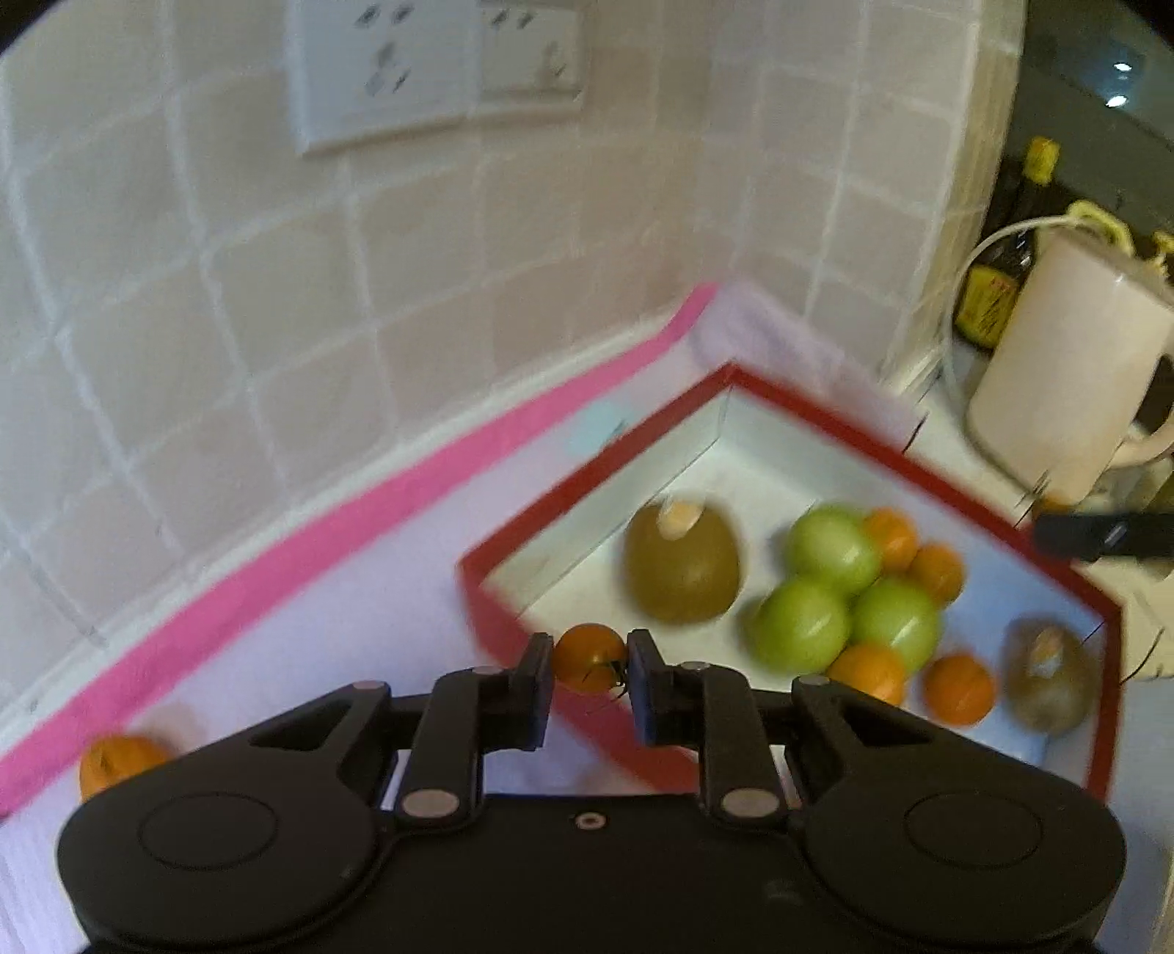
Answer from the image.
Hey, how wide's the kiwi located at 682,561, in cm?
5.6 cm
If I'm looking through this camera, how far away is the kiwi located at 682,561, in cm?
24.8 cm
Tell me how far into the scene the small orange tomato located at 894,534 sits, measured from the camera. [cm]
28.4 cm
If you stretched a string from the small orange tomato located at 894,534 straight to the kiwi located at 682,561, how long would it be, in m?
0.138 m
